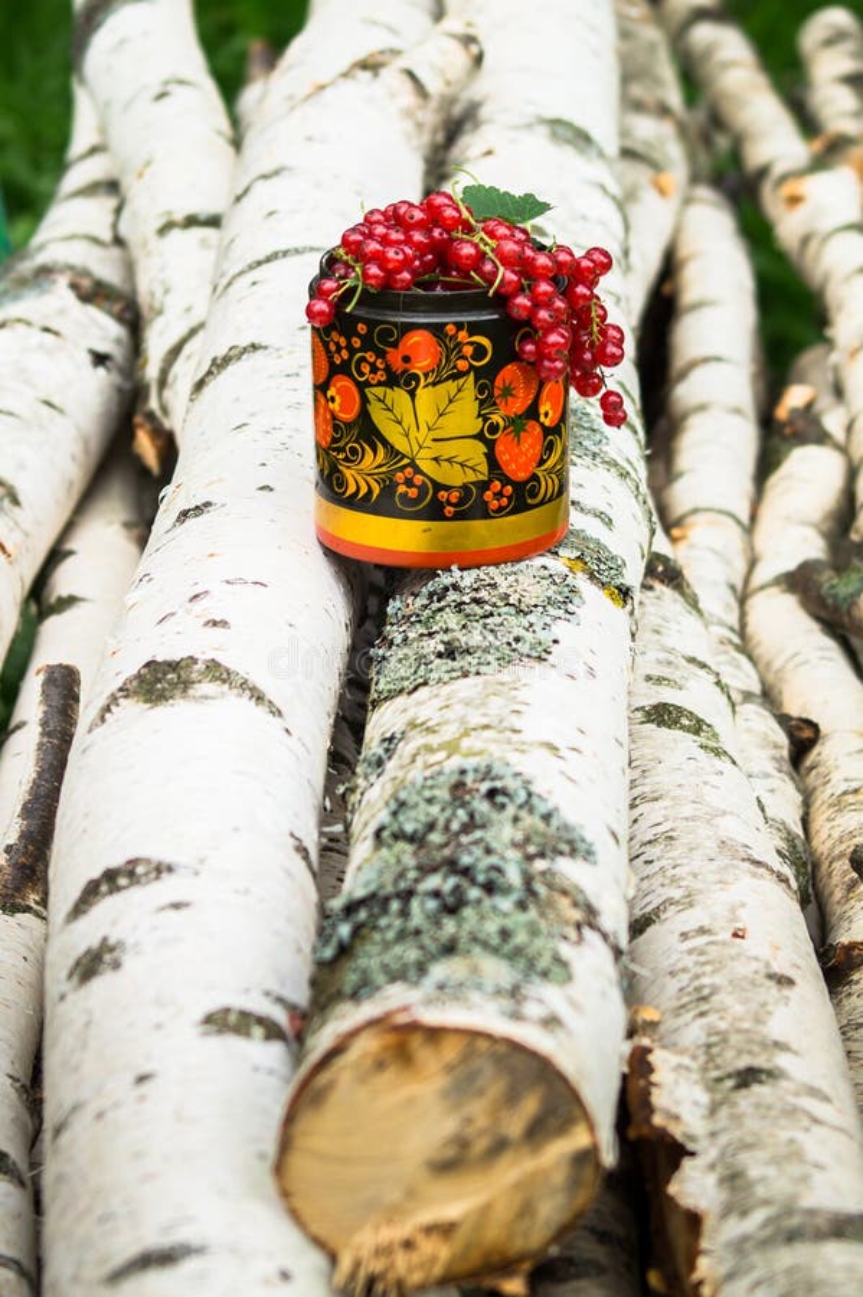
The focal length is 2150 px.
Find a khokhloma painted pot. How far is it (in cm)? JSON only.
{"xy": [435, 433], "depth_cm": 70.6}
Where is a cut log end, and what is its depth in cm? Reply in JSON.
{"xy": [435, 1157], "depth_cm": 56.5}
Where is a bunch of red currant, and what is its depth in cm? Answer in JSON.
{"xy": [499, 270], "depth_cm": 69.0}
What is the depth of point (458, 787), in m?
0.631
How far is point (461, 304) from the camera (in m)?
0.692
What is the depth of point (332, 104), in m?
1.030
